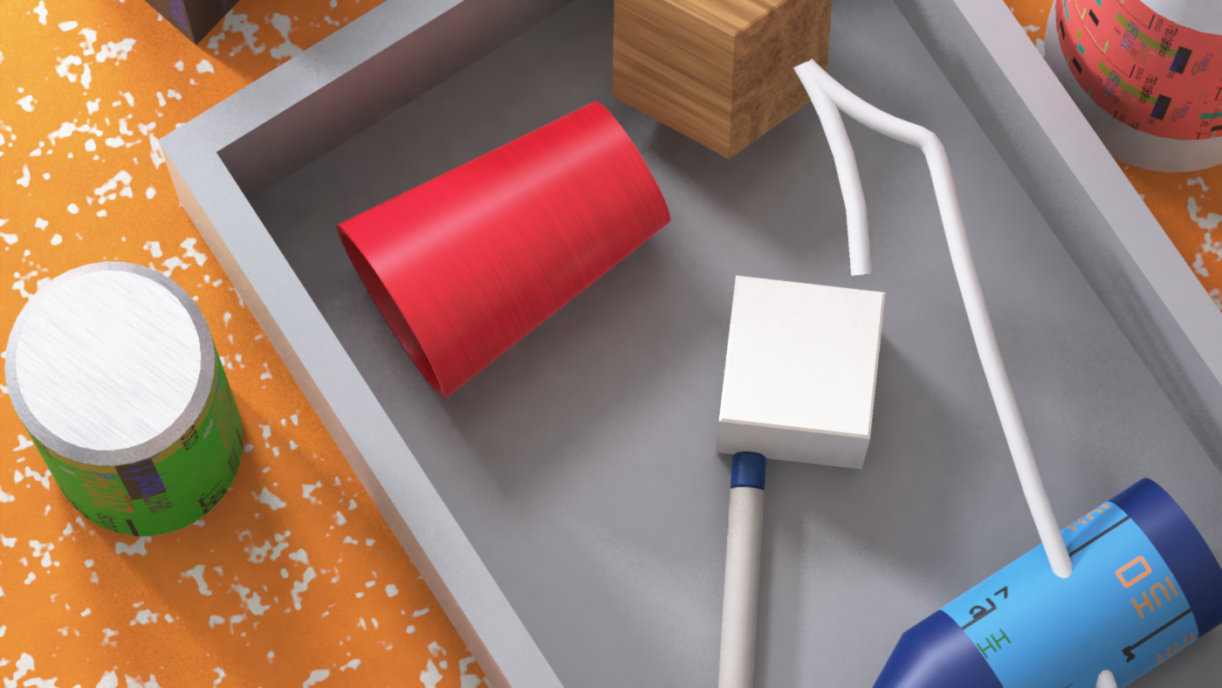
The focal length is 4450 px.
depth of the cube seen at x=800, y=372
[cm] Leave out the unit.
147
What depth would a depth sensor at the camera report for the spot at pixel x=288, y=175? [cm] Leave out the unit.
153
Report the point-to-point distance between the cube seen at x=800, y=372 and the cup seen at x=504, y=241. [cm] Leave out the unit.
11
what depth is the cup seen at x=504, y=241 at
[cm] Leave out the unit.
146
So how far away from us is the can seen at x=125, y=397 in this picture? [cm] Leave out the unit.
139
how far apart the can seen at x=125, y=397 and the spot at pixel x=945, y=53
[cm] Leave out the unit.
32
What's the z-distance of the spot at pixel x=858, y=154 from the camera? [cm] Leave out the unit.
154
